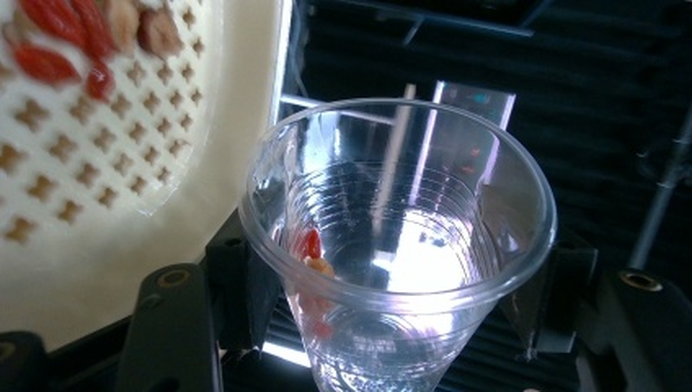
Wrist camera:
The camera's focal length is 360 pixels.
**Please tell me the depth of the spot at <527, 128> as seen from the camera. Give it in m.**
1.96m

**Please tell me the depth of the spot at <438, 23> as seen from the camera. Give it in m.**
1.39m

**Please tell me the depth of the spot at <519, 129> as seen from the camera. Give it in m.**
1.97m

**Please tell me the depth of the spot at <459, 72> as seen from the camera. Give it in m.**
1.97m

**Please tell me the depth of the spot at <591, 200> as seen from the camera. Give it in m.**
1.95m

